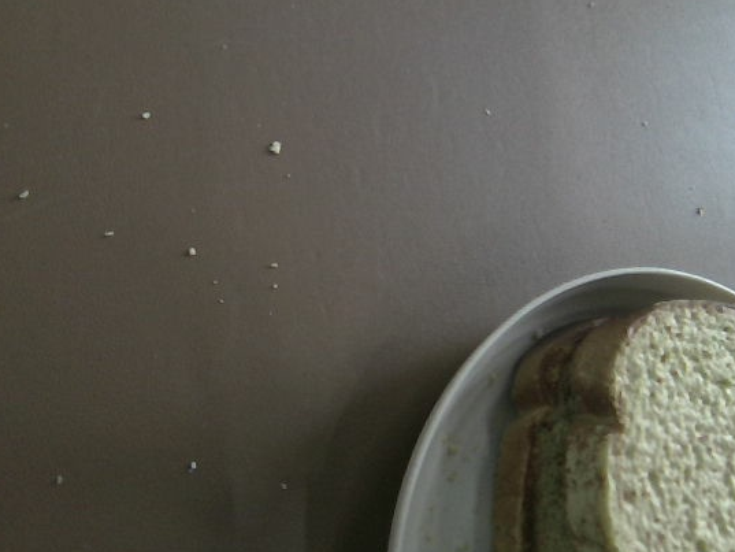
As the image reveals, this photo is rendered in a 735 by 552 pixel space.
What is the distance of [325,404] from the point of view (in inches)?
7.72

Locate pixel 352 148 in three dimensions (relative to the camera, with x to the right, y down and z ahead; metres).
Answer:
(-0.005, -0.043, 0.214)

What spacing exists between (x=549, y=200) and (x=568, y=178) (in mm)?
14

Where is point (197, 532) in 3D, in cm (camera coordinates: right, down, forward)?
(-4.7, 7.1, 17.7)

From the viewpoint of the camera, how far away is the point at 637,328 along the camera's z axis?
190 mm

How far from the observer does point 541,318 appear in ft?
0.681

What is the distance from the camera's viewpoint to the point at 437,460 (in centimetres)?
19.2

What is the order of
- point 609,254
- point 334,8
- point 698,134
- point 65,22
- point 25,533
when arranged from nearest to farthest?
1. point 25,533
2. point 65,22
3. point 334,8
4. point 609,254
5. point 698,134

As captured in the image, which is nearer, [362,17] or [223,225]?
[223,225]

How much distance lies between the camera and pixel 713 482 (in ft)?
0.590

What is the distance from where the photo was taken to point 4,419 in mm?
165

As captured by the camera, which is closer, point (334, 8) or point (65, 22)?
point (65, 22)

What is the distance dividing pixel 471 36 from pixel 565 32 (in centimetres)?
4.5

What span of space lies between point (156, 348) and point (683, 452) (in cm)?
15.1

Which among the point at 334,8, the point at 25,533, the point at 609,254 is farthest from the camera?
the point at 609,254

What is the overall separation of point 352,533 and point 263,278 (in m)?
0.081

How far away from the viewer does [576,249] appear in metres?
0.241

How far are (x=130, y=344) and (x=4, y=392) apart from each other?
0.033 m

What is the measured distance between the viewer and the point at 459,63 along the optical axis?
0.236 m

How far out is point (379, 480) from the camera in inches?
7.80

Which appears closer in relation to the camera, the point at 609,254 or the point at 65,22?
the point at 65,22

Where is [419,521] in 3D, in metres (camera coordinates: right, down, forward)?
(0.015, 0.070, 0.185)
